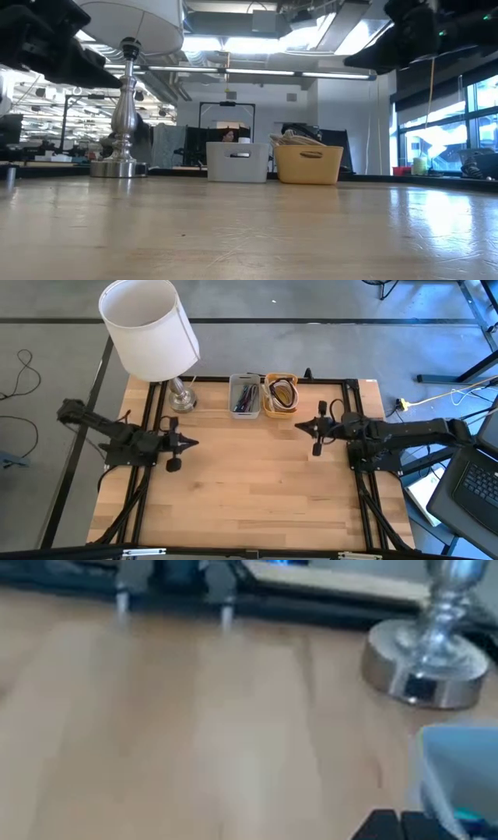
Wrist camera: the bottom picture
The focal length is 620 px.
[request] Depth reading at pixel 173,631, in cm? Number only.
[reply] 64.0
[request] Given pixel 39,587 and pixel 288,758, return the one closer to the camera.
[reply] pixel 288,758
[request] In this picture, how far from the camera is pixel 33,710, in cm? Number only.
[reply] 49.7
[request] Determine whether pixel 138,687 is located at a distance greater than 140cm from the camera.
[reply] no
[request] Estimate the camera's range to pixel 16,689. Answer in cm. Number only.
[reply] 51.7
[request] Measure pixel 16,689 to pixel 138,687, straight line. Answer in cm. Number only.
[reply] 9.2
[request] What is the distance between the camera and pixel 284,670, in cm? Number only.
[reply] 60.6
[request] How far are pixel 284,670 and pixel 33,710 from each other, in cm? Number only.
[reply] 22.7
